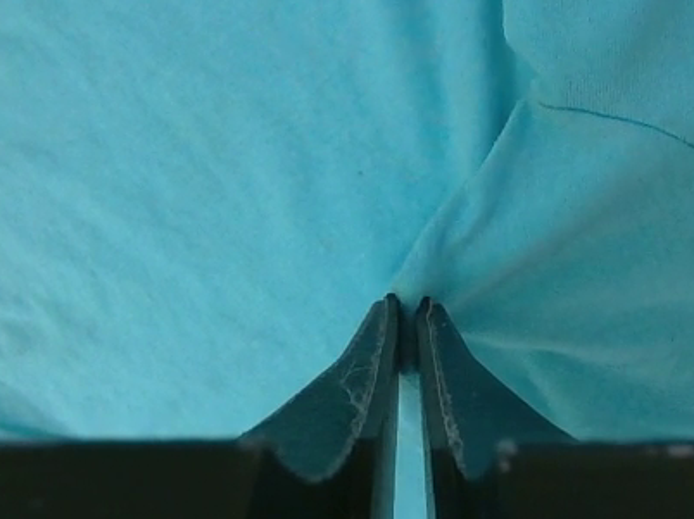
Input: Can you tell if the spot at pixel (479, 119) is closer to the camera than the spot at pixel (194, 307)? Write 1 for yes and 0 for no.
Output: 1
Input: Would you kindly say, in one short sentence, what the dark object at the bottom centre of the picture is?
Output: It is a gripper with two dark, tapered fingers.
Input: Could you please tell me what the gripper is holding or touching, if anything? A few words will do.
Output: A fold of turquoise fabric
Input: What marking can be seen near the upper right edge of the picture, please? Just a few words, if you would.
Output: A thin, dark, curved seam-like line
